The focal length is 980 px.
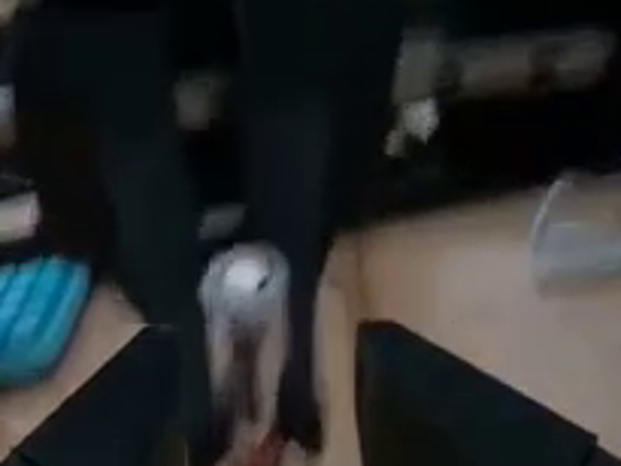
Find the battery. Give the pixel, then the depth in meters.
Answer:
(246, 319), 0.136 meters

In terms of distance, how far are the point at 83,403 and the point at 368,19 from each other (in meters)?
0.11

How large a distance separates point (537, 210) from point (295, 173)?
1.431 feet

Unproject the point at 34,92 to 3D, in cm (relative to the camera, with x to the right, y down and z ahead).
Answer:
(-5.0, -2.5, 17.1)

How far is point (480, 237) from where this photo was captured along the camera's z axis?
0.57m

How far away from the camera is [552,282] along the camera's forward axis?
508 millimetres

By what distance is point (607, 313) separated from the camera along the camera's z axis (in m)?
0.47

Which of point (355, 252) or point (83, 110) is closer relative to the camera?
point (83, 110)

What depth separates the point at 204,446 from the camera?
0.14 metres

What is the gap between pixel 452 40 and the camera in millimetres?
204

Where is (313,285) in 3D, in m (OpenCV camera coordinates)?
(0.000, 0.008, 0.156)

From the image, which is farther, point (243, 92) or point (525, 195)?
point (525, 195)

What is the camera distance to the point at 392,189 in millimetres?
607

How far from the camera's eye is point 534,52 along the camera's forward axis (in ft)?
0.67

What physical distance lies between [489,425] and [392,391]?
13mm

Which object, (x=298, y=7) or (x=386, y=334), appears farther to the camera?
(x=298, y=7)

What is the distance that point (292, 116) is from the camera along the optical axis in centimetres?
17.0

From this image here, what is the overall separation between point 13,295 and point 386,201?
0.23m
